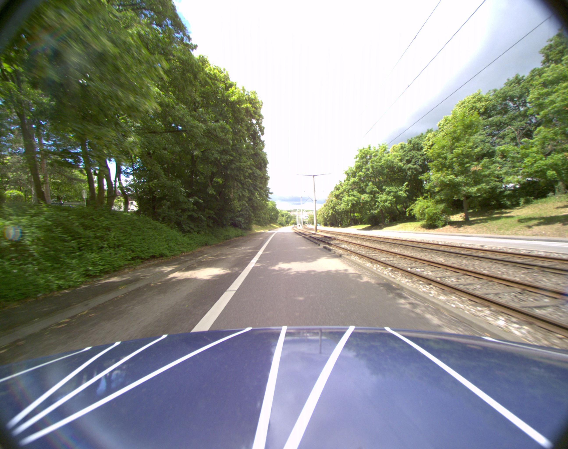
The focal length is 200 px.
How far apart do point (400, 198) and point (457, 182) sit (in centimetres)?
1316

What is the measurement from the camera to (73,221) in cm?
673

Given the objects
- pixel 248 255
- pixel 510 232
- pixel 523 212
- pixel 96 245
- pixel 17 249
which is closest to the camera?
pixel 17 249

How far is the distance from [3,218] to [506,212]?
37.7m

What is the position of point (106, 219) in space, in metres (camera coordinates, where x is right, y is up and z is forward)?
(-6.91, 0.27, 7.71)

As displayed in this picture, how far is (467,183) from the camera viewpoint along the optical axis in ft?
64.6

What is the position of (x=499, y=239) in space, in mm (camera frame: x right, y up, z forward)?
(14660, -905, 13612)

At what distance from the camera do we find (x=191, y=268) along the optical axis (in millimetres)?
8449

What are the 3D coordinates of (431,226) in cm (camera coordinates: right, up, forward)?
(1675, 3, 2286)

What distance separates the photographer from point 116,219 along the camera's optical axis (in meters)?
8.10

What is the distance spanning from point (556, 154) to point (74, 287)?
24194 mm

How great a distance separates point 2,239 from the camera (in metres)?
5.28

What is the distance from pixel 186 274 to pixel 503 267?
10805 millimetres

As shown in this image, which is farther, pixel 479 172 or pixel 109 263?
pixel 479 172

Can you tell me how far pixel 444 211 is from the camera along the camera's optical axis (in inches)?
853

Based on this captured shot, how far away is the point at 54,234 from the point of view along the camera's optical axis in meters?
6.01

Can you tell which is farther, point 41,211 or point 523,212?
point 523,212

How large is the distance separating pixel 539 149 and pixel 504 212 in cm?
1339

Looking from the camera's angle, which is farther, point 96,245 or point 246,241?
point 246,241

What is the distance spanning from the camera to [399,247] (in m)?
11.9

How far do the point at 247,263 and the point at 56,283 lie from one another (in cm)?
576

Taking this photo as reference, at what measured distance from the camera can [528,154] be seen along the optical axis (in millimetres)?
13358

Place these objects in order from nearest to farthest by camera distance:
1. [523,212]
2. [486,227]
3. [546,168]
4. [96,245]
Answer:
[96,245] → [546,168] → [486,227] → [523,212]
